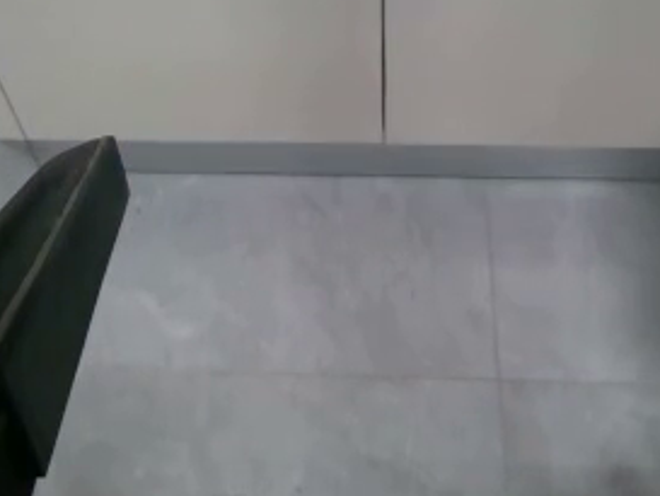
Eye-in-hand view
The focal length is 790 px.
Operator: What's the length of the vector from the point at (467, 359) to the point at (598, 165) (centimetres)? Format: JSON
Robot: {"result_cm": 33.0}
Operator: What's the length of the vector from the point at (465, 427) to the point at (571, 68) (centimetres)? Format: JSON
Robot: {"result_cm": 39.4}
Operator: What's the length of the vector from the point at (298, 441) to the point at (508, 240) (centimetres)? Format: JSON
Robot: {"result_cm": 35.9}
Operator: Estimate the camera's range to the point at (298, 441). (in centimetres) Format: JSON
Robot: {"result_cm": 83.6}
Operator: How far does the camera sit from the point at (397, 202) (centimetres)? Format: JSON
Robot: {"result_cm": 101.7}
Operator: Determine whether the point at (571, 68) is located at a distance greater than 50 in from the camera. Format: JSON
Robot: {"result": false}
